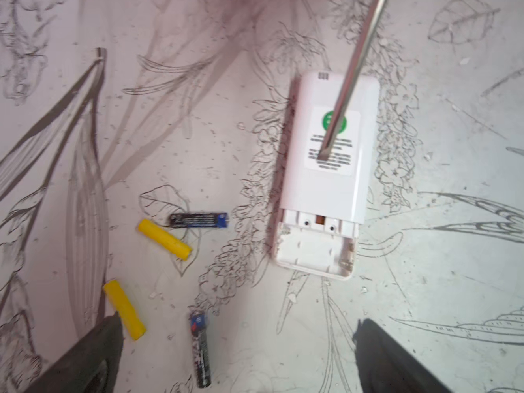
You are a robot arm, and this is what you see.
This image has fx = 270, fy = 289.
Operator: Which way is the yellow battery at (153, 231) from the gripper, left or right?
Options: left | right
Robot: left
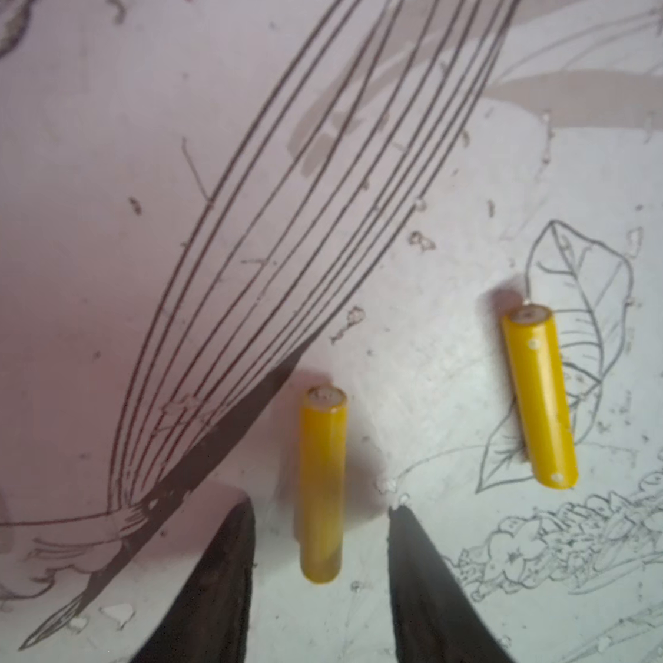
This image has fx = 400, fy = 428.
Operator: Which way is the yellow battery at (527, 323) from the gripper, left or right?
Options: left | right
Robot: right
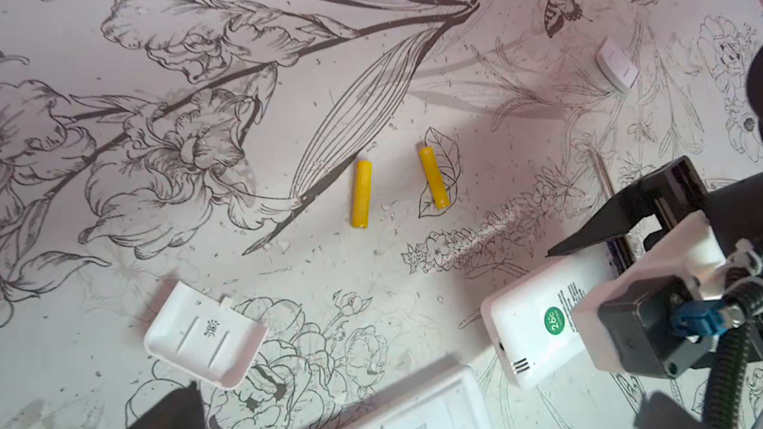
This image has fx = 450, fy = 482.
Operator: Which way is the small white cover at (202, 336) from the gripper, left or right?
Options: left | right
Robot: left
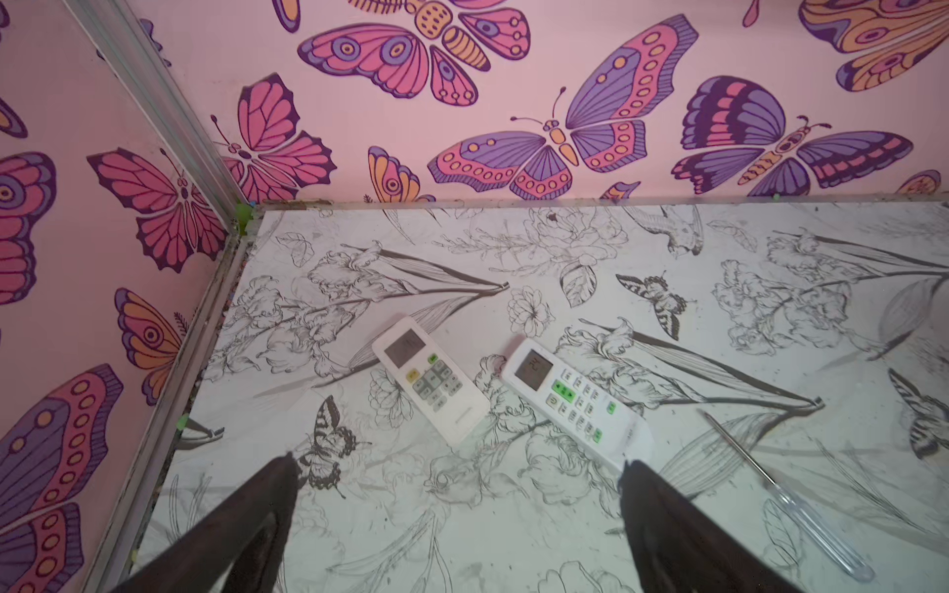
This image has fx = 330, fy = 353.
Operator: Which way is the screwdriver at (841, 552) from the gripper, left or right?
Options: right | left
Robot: right
